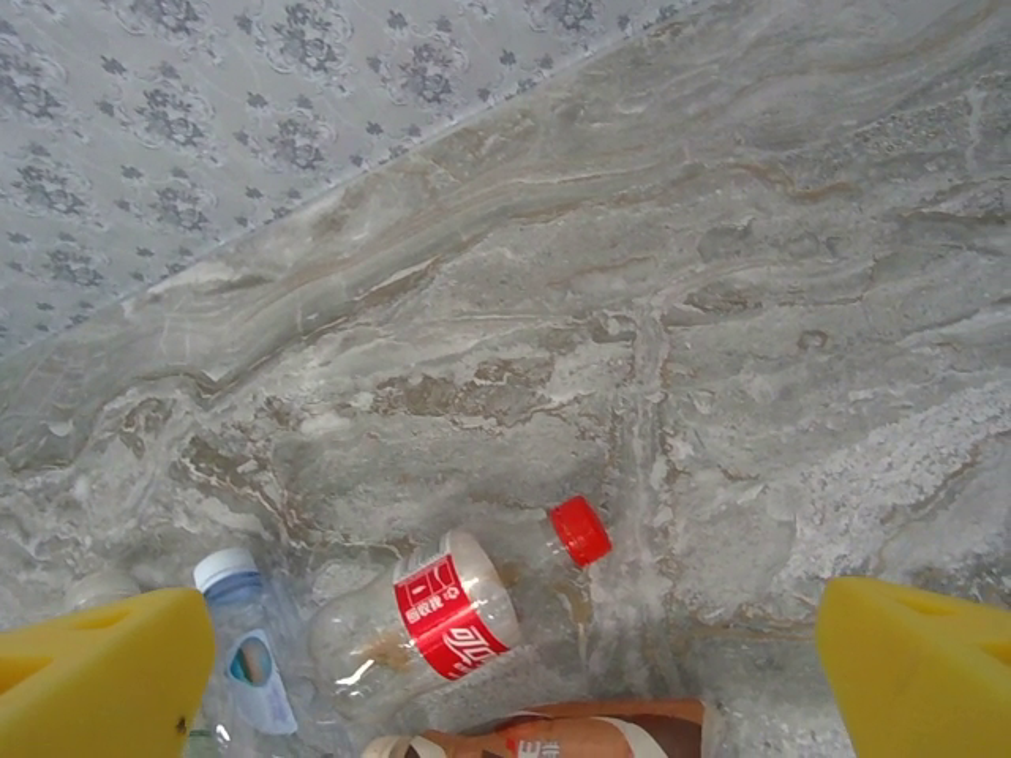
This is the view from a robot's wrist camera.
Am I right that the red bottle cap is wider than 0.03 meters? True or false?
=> False
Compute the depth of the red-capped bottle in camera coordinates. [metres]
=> Roughly 0.263 meters
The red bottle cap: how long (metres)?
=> Roughly 0.029 meters
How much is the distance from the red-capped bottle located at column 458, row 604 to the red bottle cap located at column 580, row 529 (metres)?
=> Roughly 0.062 meters
